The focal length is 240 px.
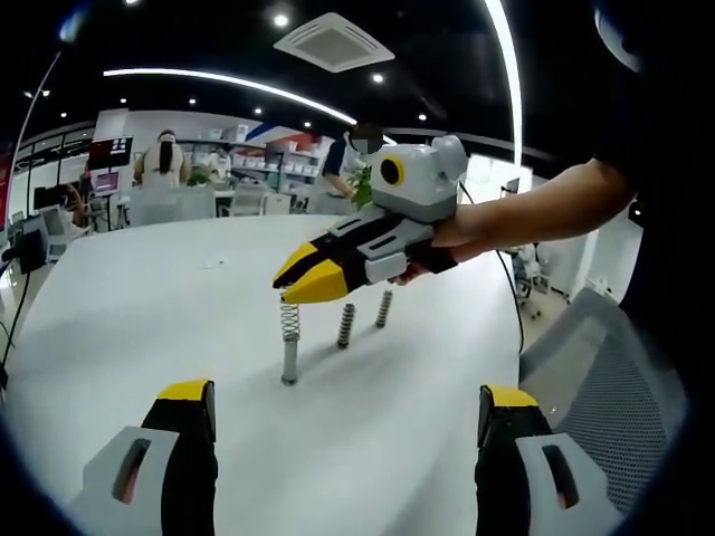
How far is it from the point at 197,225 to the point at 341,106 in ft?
15.39

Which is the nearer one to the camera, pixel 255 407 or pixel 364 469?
pixel 364 469

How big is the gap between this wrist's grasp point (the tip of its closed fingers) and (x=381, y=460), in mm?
93

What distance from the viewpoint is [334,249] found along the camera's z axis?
0.20 meters

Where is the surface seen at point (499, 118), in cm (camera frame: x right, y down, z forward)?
(259.4, -282.8, 290.6)

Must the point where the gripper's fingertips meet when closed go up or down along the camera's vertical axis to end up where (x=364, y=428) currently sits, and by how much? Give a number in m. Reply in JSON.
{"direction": "down", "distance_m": 0.073}

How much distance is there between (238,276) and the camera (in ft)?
1.37

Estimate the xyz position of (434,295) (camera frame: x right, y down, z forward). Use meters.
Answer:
(0.175, 0.040, 0.499)

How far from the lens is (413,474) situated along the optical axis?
5.23 inches

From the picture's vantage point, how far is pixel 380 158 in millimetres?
190

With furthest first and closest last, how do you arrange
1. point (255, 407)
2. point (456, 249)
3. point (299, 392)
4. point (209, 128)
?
1. point (209, 128)
2. point (456, 249)
3. point (299, 392)
4. point (255, 407)

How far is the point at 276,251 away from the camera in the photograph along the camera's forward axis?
23.79 inches

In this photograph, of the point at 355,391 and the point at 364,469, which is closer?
the point at 364,469

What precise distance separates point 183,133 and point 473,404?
532.0 centimetres

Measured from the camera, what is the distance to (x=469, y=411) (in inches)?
7.87

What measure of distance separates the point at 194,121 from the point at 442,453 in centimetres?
540.9

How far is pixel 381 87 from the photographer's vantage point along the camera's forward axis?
3122mm

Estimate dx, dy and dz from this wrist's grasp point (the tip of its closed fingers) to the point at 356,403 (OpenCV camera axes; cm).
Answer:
(-0.1, 6.2, 8.7)

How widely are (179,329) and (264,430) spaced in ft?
0.59

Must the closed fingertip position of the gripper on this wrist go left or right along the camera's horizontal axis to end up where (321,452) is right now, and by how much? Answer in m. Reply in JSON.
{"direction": "left", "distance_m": 0.030}

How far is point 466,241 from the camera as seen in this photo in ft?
0.71

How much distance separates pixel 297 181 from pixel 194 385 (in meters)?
5.12

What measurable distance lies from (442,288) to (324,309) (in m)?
0.32

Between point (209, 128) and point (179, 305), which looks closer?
point (179, 305)

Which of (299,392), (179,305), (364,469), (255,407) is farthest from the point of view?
(179,305)

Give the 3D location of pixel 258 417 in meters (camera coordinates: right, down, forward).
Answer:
(-0.082, 0.119, 0.164)

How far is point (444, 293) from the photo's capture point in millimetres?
521
